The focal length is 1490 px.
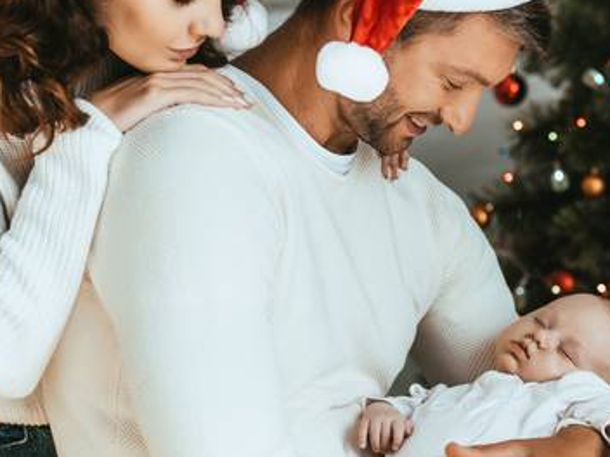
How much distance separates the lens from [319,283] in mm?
1823

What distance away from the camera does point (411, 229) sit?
200 cm

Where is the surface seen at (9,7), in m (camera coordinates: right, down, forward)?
(-0.34, -0.26, 1.75)

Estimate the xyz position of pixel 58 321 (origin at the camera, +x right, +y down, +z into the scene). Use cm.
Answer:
(-27, 10, 167)

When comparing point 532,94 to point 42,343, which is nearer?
point 42,343

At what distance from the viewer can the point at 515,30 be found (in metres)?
1.82

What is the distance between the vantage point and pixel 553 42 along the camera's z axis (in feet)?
7.91

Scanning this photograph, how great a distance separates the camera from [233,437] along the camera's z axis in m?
1.56

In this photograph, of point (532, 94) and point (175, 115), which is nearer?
point (175, 115)

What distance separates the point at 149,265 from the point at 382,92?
381mm

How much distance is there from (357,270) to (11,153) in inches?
17.8

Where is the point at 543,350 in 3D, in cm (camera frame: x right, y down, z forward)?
(31, 16, 195)

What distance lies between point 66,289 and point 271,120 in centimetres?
34

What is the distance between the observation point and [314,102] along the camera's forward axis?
186 cm

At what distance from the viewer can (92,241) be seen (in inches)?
65.9

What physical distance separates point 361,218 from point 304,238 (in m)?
0.15

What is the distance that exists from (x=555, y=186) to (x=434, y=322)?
43 centimetres

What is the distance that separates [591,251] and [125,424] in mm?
953

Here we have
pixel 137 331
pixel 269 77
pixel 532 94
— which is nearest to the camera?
pixel 137 331

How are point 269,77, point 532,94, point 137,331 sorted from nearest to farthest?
1. point 137,331
2. point 269,77
3. point 532,94

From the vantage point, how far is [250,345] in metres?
1.59

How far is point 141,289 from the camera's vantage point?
1569 millimetres
